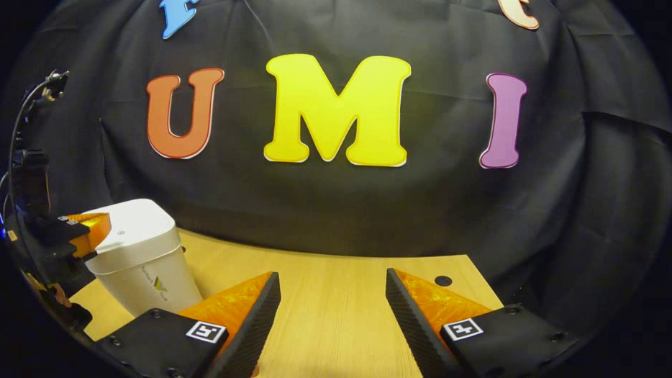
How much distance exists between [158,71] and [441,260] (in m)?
1.181

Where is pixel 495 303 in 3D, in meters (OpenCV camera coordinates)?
(0.419, 0.356, 0.429)

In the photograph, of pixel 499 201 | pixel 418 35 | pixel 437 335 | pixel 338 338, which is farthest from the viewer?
pixel 499 201

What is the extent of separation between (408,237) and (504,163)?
14.57 inches

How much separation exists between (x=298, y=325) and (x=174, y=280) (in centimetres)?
27.5

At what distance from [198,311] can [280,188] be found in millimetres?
510

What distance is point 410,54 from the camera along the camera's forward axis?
1.555 ft

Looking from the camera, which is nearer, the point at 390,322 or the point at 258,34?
the point at 390,322

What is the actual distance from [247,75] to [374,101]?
347 mm

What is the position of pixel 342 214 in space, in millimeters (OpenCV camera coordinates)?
(16, 75, 602)

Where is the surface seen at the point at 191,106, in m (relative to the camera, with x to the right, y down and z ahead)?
(-0.426, -0.267, 0.540)

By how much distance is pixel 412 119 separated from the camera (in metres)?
0.516

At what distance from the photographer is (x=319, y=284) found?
54.9 centimetres

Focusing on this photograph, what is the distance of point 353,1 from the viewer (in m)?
0.448

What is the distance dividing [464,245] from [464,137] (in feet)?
1.246

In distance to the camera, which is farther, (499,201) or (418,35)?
(499,201)

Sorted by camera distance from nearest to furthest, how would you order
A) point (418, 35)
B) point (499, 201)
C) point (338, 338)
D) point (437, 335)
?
point (437, 335) < point (338, 338) < point (418, 35) < point (499, 201)

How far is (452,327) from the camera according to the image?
7.0 centimetres

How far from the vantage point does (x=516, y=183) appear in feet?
1.787

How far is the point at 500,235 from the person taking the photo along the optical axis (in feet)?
1.984

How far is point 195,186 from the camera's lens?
0.600m

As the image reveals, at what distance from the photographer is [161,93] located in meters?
0.530
